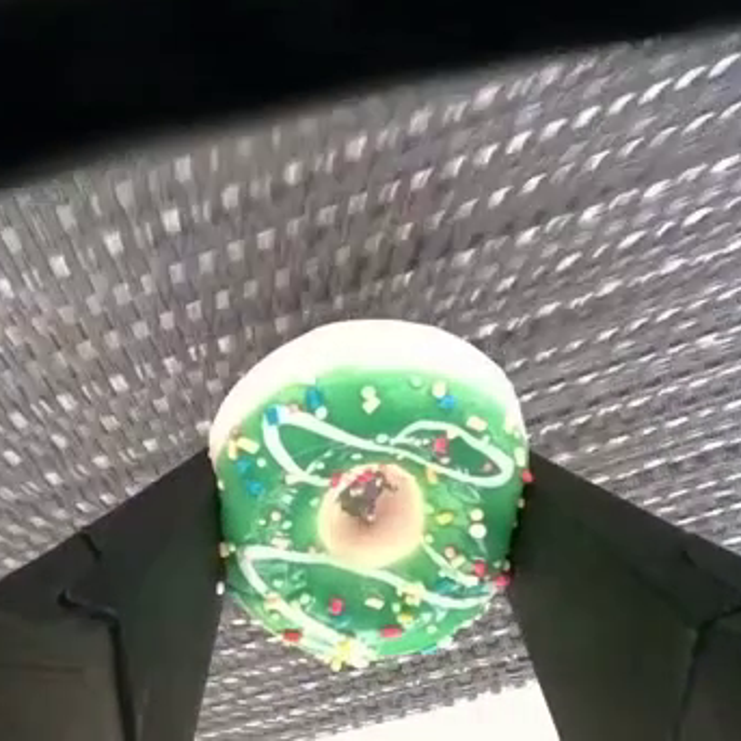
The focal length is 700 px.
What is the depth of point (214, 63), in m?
0.108
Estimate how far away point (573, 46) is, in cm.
10.3
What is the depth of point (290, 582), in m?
0.097
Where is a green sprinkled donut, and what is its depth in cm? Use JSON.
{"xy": [368, 450], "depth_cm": 9.2}
